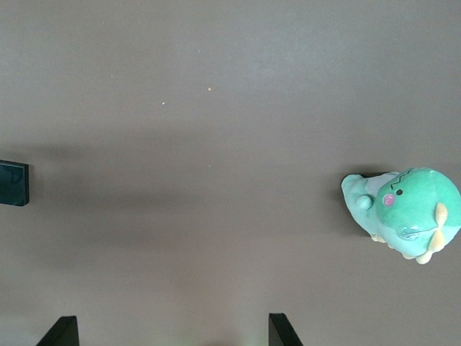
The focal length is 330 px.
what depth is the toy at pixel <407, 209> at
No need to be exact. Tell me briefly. The toy at pixel <407, 209> sits about 43 cm away.
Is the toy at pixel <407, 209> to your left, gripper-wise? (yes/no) no
